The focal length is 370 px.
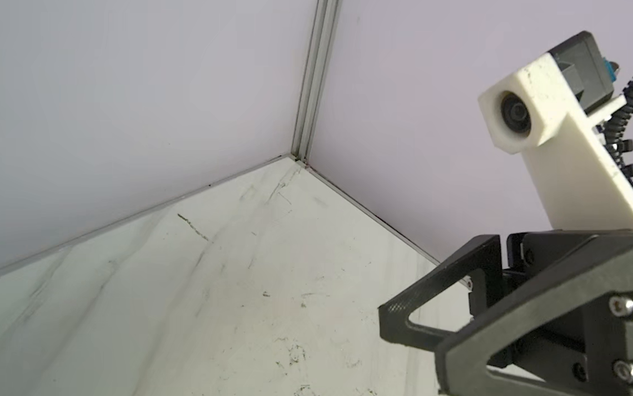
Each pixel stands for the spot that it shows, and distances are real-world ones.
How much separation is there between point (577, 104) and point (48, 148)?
555mm

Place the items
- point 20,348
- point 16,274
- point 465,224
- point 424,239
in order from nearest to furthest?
point 20,348
point 16,274
point 465,224
point 424,239

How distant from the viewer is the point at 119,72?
52.9cm

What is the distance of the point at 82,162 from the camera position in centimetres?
55.3

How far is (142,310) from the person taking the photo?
20.27 inches

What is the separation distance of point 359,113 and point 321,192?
168mm

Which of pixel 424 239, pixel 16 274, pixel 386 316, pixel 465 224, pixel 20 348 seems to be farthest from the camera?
pixel 424 239

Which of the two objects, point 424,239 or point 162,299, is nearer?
point 162,299

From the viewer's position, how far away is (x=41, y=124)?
49.5 cm

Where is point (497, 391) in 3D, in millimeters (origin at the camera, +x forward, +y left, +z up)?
(108, -58, -58)

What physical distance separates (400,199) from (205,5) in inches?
17.79

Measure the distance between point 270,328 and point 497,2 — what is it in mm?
555

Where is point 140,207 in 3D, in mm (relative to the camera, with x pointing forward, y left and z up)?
(653, 265, -18)

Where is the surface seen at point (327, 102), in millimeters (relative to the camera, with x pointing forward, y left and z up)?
(810, -31, 183)

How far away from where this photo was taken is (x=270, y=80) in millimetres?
729

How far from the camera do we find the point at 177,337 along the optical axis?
0.493 m

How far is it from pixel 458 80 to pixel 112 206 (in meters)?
0.568

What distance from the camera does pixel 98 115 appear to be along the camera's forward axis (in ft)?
1.762

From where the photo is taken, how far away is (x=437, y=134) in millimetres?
676

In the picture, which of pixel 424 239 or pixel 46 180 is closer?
pixel 46 180

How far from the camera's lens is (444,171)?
69.1 centimetres

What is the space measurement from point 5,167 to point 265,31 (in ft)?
1.256

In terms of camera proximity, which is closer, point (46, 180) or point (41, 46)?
point (41, 46)
